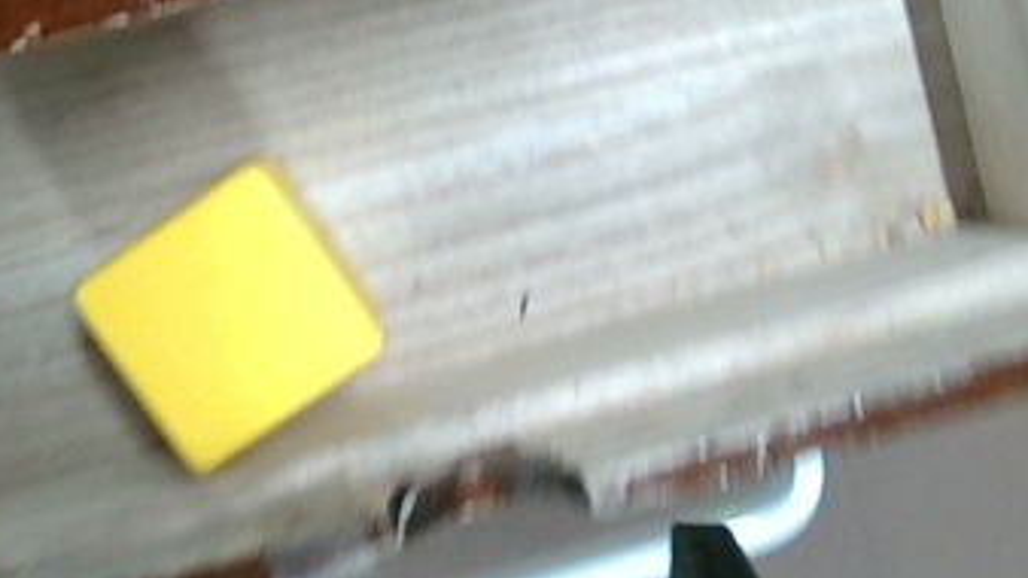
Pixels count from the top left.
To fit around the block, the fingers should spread 5.1 centimetres.
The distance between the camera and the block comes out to 24.7 centimetres.
